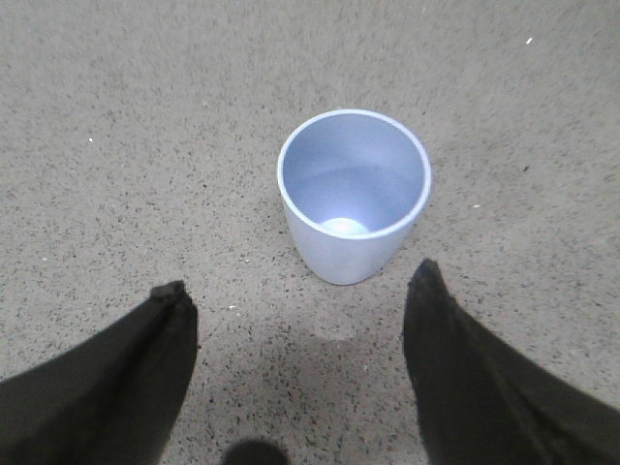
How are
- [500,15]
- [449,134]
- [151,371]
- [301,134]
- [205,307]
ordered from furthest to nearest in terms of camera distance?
[500,15]
[449,134]
[205,307]
[301,134]
[151,371]

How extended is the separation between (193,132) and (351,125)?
6.63 inches

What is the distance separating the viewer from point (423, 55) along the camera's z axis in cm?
42.5

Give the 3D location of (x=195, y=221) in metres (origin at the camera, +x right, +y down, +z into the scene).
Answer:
(-0.084, 0.008, 0.346)

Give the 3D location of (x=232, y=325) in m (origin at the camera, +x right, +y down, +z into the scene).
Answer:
(-0.051, 0.074, 0.310)

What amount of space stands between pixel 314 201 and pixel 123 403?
246 millimetres

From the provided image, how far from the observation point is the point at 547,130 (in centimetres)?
38.4

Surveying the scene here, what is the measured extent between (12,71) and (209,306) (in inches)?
11.27

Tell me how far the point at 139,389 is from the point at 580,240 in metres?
0.335

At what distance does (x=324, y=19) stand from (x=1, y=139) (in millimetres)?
294

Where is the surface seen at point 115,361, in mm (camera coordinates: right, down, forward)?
(-31, 24, 76)

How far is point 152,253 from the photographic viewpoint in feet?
1.095

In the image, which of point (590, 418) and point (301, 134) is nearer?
point (590, 418)

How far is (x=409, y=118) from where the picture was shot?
1.280 feet

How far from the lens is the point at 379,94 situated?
40.3cm

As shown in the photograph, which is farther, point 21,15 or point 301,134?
point 21,15

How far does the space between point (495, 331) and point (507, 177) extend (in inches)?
4.76

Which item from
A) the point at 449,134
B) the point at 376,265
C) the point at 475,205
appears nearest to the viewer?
the point at 376,265

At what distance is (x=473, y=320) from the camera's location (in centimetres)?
9.3

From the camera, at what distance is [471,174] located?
1.193ft

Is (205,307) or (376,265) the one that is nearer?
(376,265)

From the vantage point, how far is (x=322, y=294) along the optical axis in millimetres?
320

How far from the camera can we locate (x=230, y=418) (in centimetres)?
28.3
